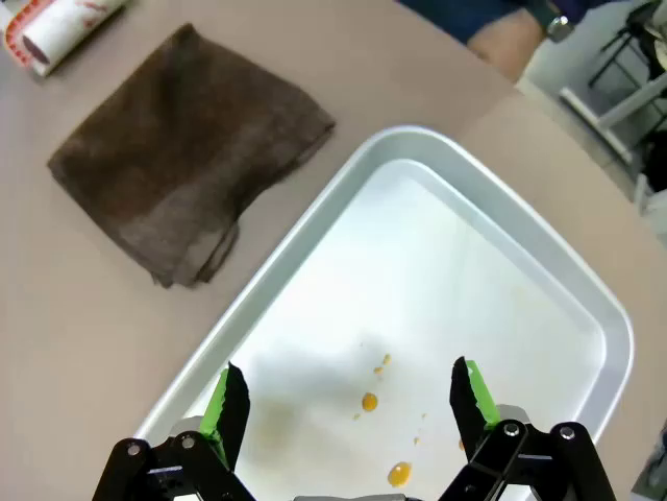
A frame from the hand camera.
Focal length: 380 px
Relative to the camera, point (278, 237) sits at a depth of 25.5 centimeters.
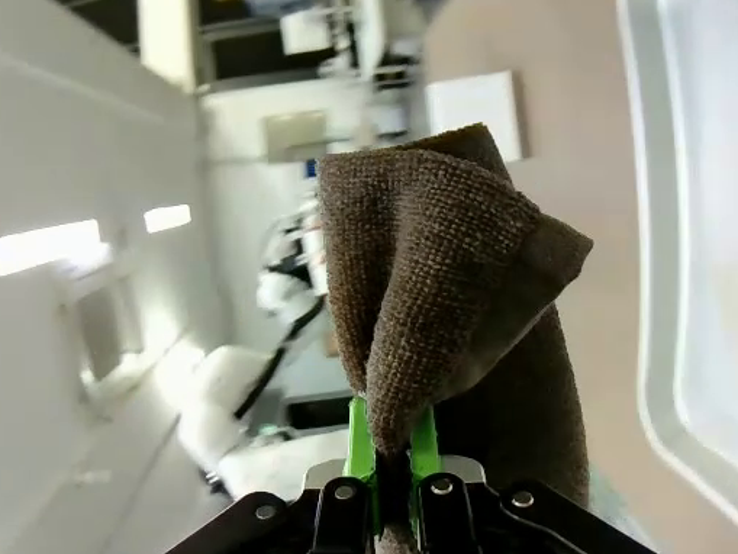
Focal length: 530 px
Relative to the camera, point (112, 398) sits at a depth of 289.8 centimeters.
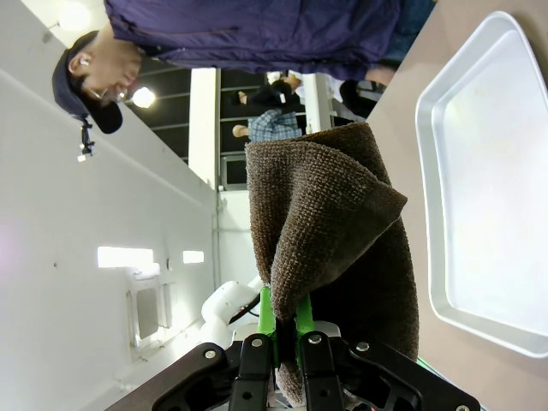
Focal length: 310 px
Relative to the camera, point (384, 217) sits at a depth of 12.4 centimeters.
